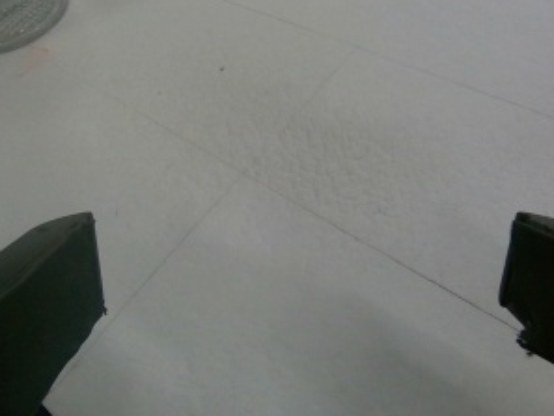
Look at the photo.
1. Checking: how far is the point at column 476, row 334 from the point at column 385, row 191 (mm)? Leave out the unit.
61
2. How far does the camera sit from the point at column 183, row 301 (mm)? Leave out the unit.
149
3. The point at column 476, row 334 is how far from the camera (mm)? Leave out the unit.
137
